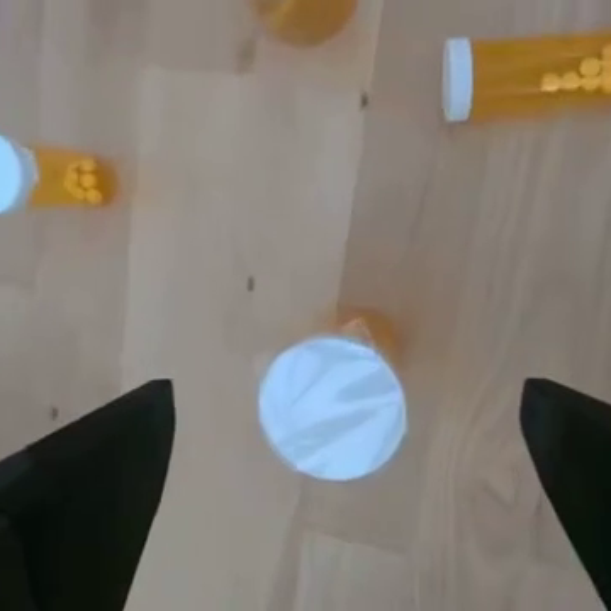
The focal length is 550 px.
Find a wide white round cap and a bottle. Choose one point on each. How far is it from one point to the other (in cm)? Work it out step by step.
Wide white round cap: pixel (457, 77), depth ≈ 17.8 cm
Bottle: pixel (518, 77), depth ≈ 18.3 cm
Difference in the image plane ≈ 2.2 cm
Depth difference = 18.3 - 17.8 = 0.5 cm
Straight-line distance = sqrt(difference in the image plane^2 + depth difference^2) = sqrt(2.2^2 + 0.5^2) = 2.3 cm
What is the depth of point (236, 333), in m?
0.234
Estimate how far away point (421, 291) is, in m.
0.217
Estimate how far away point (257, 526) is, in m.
0.248
